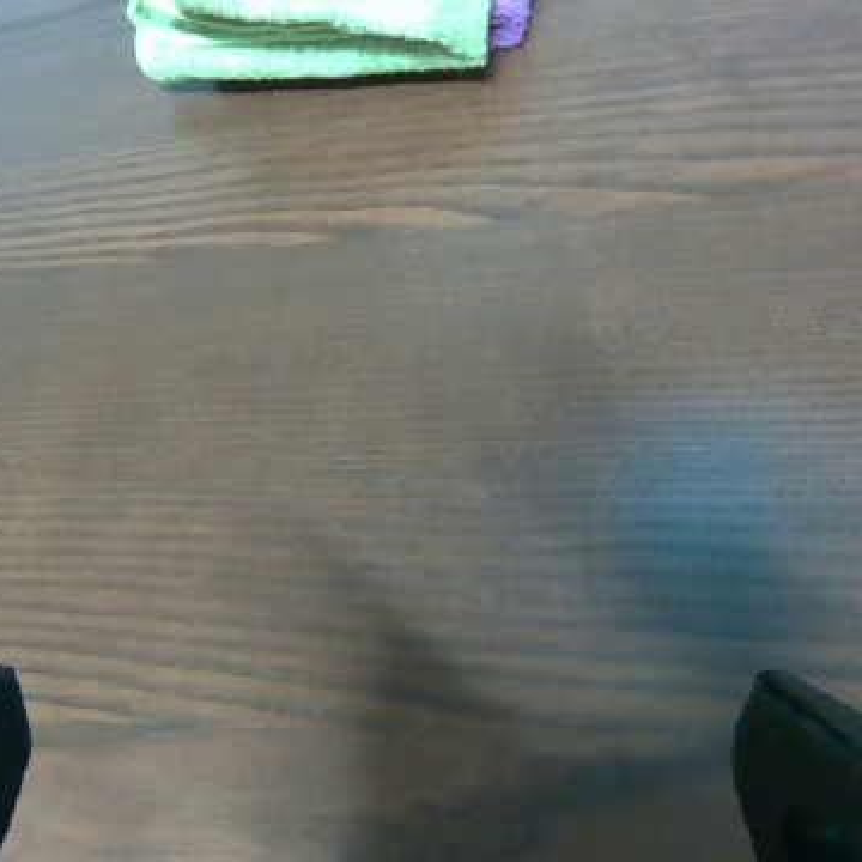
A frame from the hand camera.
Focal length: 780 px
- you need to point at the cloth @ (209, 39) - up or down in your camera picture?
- Up.
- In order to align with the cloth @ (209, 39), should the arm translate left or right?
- Left.
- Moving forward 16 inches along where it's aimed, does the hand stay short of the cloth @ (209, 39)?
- Nope.
